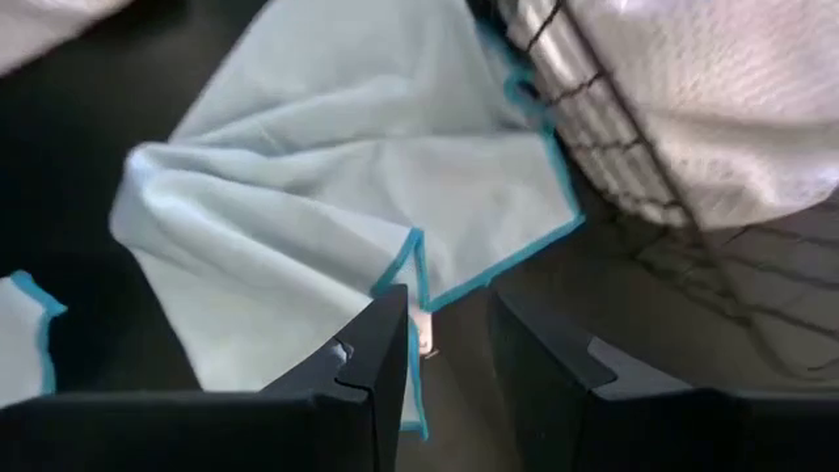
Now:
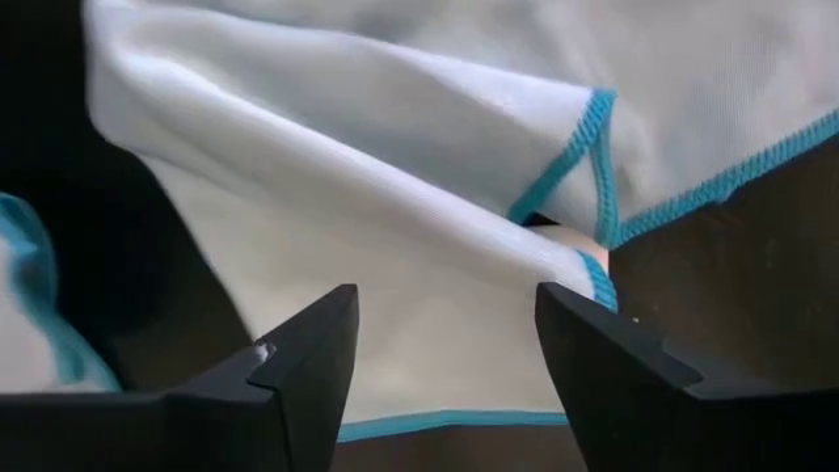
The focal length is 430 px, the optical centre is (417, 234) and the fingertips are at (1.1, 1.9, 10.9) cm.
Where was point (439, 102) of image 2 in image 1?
[332, 230]
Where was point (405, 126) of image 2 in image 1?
[313, 240]
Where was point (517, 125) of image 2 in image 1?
[371, 245]
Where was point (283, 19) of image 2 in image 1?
[246, 180]
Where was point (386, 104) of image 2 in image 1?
[301, 230]
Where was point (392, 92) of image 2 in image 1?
[305, 224]
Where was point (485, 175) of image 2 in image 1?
[356, 269]
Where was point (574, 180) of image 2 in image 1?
[404, 275]
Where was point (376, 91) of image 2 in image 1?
[298, 220]
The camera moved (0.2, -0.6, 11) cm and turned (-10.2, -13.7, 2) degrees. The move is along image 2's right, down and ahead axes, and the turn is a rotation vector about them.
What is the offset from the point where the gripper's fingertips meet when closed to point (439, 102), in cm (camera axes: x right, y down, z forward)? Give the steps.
Match in image 1: (332, 230)
Lens distortion: small
Corrected for the turn = (332, 230) rotated by (10.2, 13.7, -2) degrees = (434, 154)
Shift in y = 154 - 102 = 52 px
Pixels from centre = 154 - 234 = -80 px
Depth = (focal length * move down - pixels from centre * move ahead) / shift = (430 * (-0.6) - (-80) * 11) / 52 = (-258 - (-880)) / 52 = 622 / 52 = 12.0 cm
Right of the camera = (x - centre x) * depth / focal length = (439 - 417) * 12.0 / 430 = 0.6 cm
Down from the camera = (y - centre y) * depth / focal length = (102 - 234) * 12.0 / 430 = -3.7 cm
Offset = (right, down, depth) - fingertips = (0.6, -3.7, 12.0) - (1.1, 1.9, 10.9) = (-0.5, -5.6, 1.1) cm
Between the fingers? no
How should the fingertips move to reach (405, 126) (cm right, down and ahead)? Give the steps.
Match in image 1: (313, 240)
Lens distortion: small
Corrected for the turn = (313, 240) rotated by (10.2, 13.7, -2) degrees = (416, 165)
Shift in y = 165 - 126 = 39 px
Pixels from centre = 165 - 234 = -69 px
Depth = (focal length * move down - pixels from centre * move ahead) / shift = (430 * (-0.6) - (-69) * 11) / 39 = (-258 - (-759)) / 39 = 501 / 39 = 12.8 cm
Right of the camera = (x - centre x) * depth / focal length = (405 - 417) * 12.8 / 430 = -0.4 cm
Down from the camera = (y - centre y) * depth / focal length = (126 - 234) * 12.8 / 430 = -3.2 cm
Offset = (right, down, depth) - fingertips = (-0.4, -3.2, 12.8) - (1.1, 1.9, 10.9) = (-1.5, -5.1, 1.9) cm
Between the fingers? no
